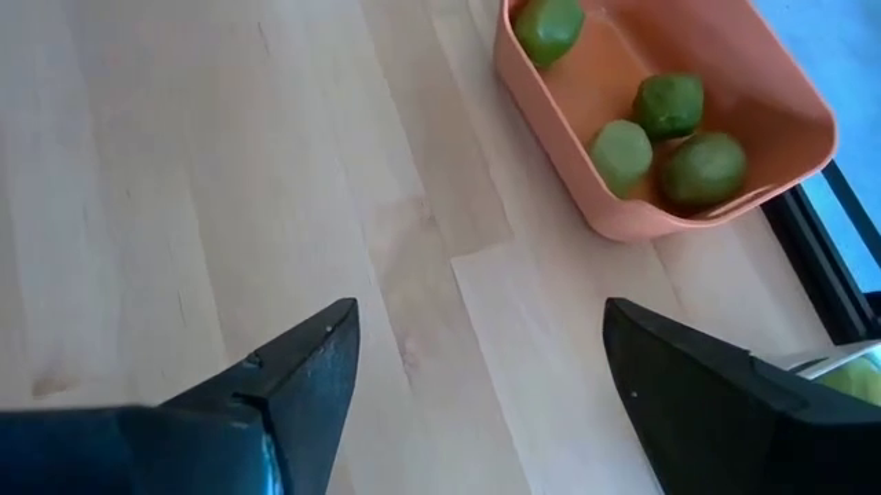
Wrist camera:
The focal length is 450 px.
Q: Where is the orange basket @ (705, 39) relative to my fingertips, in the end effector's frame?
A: right 17.0 cm; up 8.2 cm; forward 23.7 cm
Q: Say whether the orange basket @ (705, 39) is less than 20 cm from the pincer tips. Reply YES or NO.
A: NO
